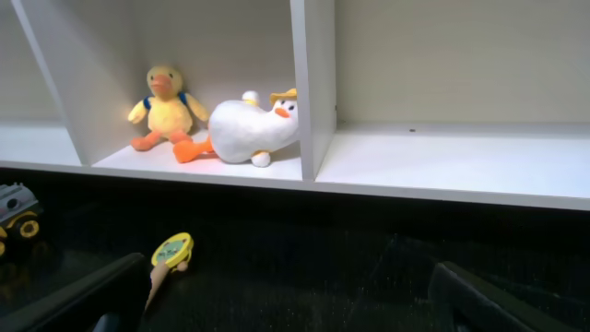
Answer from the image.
Given point (565, 84) and point (238, 278), the farther one from the lens is point (565, 84).
Looking at point (302, 83) and point (527, 146), the camera sits closer to point (302, 83).
As far as I can tell, point (142, 26) is 48 cm from the camera.
In this image, the depth of point (491, 122) is roughly 43 cm.
